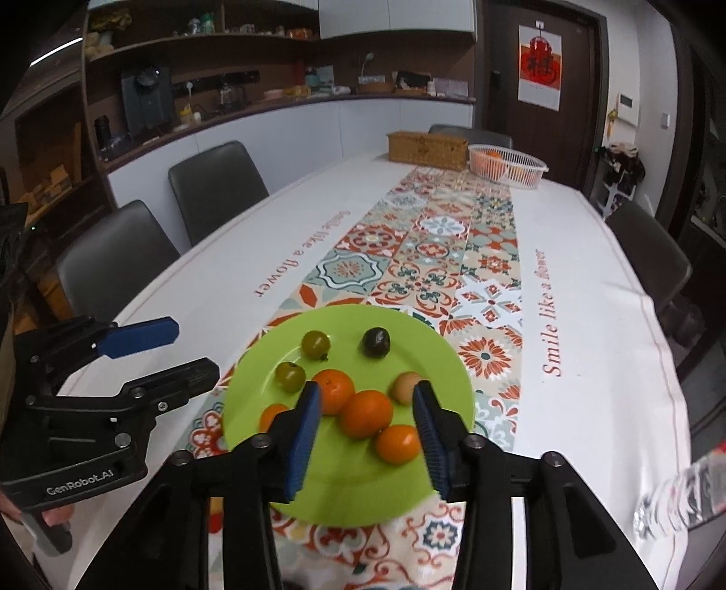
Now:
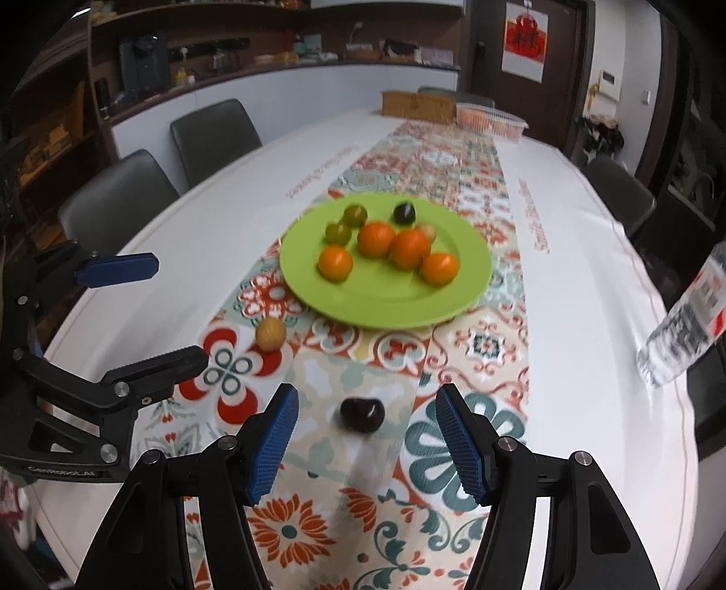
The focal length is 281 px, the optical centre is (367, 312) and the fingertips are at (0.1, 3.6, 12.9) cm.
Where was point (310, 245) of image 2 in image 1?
[260, 386]
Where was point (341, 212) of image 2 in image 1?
[300, 339]
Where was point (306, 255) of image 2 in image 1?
[254, 402]
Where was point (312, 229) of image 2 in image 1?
[268, 358]
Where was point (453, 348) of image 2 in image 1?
[400, 537]
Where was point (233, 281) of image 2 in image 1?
[189, 415]
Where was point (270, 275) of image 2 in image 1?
[220, 417]
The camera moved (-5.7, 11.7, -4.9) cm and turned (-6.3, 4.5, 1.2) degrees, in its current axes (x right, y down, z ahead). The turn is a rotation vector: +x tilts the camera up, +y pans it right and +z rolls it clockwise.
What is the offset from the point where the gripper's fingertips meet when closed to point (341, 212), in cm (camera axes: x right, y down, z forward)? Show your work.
Match in image 1: (300, 339)
Lens distortion: small
Without the rotation = (300, 339) rotated by (6.3, -4.5, -1.2) degrees = (277, 310)
Shift in y = 310 − 212 = 98 px
Pixels from centre = 310 − 312 = -2 px
Depth = (focal length × move down − pixels from centre × move ahead) ÷ shift = (281 × 11.7 − (-2) × (-4.9)) ÷ 98 = (3287.7 − 9.8) ÷ 98 = 3277.9 ÷ 98 = 33.4 cm
Right of the camera ≈ -3.3 cm
Down from the camera ≈ -12.5 cm
Offset = (right, down, depth) − fingertips = (-3.3, -12.5, 33.4) − (0.1, 3.6, 12.9) = (-3.4, -16.1, 20.5) cm
If I closed now, would that point be between the fingertips? no
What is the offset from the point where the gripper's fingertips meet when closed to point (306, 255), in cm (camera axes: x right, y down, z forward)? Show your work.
Match in image 1: (254, 402)
Lens distortion: too large to triangulate
Estimated depth ≈ 27.7 cm
Right of the camera ≈ -6.2 cm
Down from the camera ≈ -5.8 cm
Offset = (right, down, depth) − fingertips = (-6.2, -5.8, 27.7) − (0.1, 3.6, 12.9) = (-6.3, -9.4, 14.8) cm
If I closed now, would that point be between the fingertips? no
